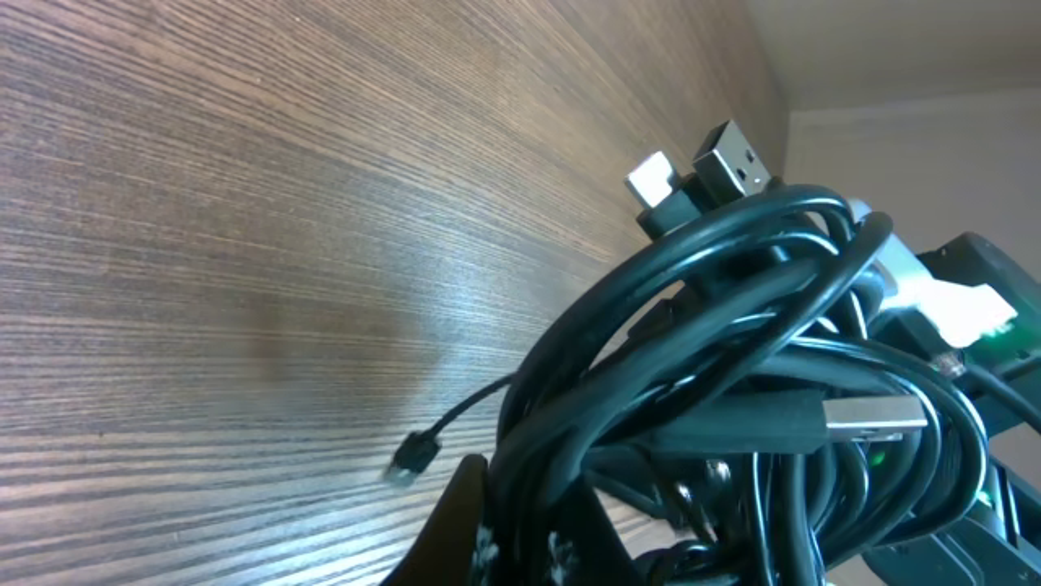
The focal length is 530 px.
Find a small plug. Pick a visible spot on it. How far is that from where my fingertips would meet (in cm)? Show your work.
Where the fingertips would meet: at (516, 481), depth ≈ 9.5 cm
Small plug: at (420, 446), depth ≈ 29.8 cm
Forward = object depth - fingertip depth = 29.8 - 9.5 = 20.3 cm
Right of the fingertips ≈ -5.6 cm
Down from the fingertips ≈ 5.2 cm
Distance = √(forward² + right² + down²) = √(20.3² + (-5.6)² + 5.2²) = 21.7 cm
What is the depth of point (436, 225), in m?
0.291
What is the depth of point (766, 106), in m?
0.804
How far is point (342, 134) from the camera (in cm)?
24.0
